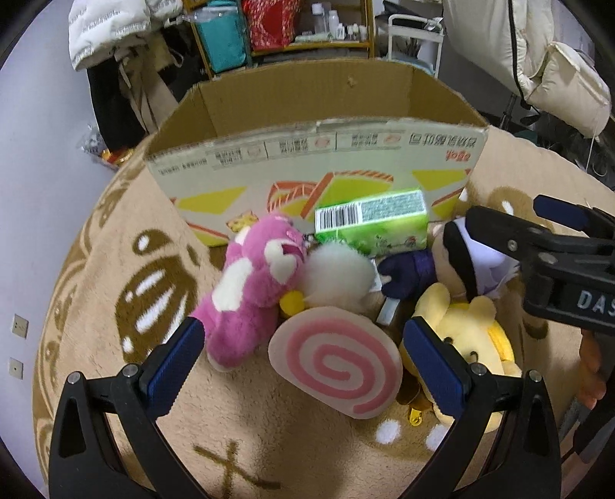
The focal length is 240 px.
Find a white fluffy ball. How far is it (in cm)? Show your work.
Position in the image: (338, 275)
Opposite edges: (303, 271), (374, 281)
Apparent size = sqrt((374 - 303)^2 + (281 - 271)^2) = 72 px
Real size ≈ 4.7 cm
Distance = focal length * real size / apparent size = 240 * 4.7 / 72 = 15.7 cm
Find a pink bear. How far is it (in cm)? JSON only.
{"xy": [250, 284], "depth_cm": 14.8}
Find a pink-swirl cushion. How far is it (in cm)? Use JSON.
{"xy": [338, 361], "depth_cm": 11.5}
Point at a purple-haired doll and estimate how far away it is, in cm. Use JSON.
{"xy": [454, 261], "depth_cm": 14.0}
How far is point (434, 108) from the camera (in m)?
0.18
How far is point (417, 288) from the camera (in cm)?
16.0
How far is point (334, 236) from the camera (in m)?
0.15
